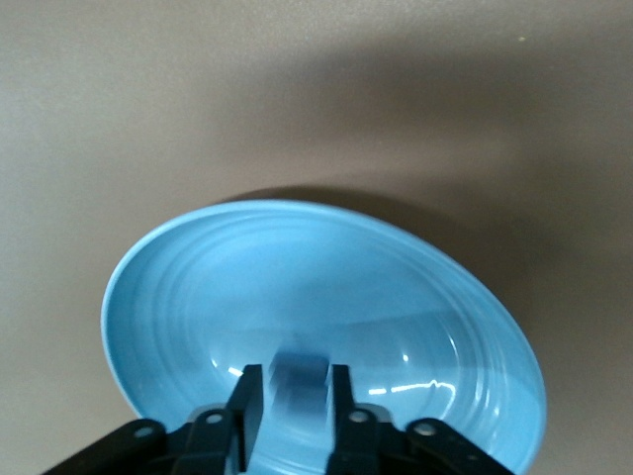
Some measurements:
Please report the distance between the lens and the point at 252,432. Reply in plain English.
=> About 5.5 inches.
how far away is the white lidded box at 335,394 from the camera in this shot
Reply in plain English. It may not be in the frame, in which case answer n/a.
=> n/a
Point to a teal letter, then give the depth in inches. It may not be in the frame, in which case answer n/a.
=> n/a
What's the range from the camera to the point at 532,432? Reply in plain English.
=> I'd say 5.8 inches.
